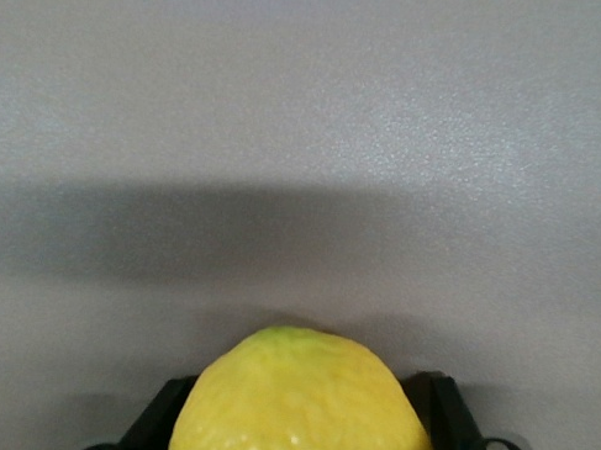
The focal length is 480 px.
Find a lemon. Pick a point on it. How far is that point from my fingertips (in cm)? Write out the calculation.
Where the fingertips would meet: pixel (312, 391), depth ≈ 16.4 cm
Lemon: pixel (298, 422), depth ≈ 10.6 cm
Ahead = object depth − fingertip depth = 10.6 − 16.4 = -5.8 cm
Right of the fingertips ≈ 0.1 cm
Down from the fingertips ≈ -1.4 cm
Total distance = √(ahead² + right² + down²) = √((-5.8)² + 0.1² + (-1.4)²) = 6.0 cm
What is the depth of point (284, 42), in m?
0.142
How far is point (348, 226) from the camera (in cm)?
14.6
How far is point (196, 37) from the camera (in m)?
0.142
